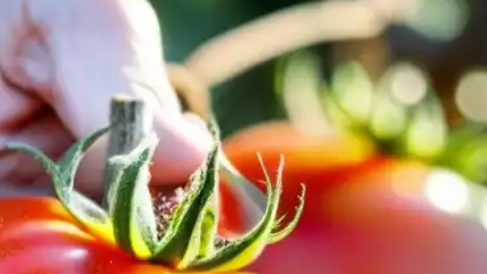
The tomato stem at 184,219 lies at roughly 51 cm from the camera.
Lengthwise, the tomato stem at 184,219 comes in at around 5 cm.
